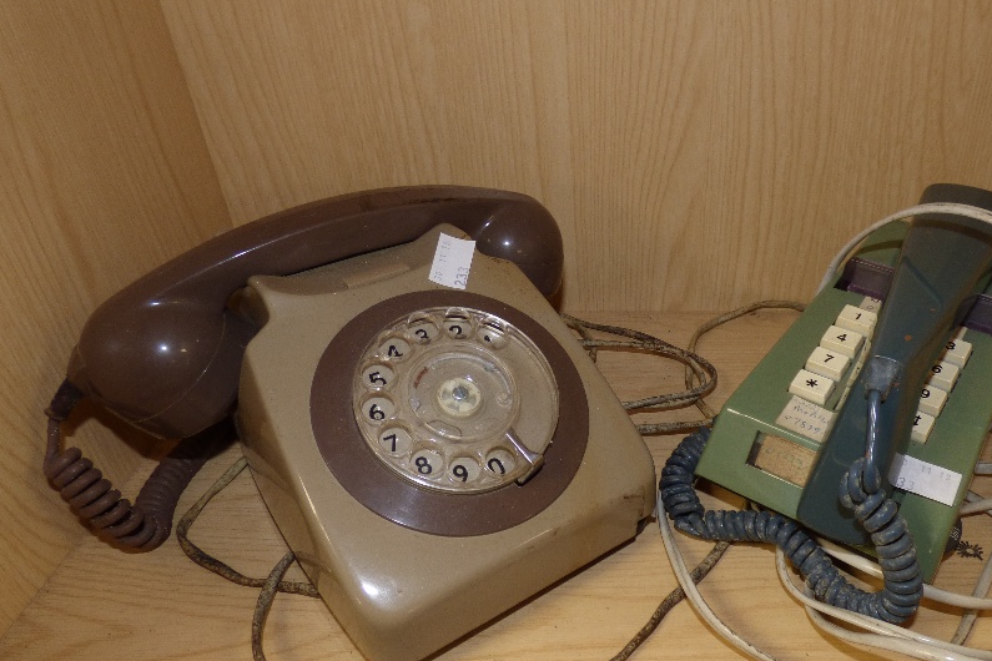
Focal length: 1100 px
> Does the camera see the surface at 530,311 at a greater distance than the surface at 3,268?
yes
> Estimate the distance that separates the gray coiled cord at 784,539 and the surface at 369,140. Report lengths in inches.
Around 11.6 inches, point to point.
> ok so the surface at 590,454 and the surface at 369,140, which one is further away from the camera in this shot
The surface at 369,140, I'd say.
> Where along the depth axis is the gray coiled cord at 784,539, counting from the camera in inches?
Roughly 18.0 inches from the viewpoint.
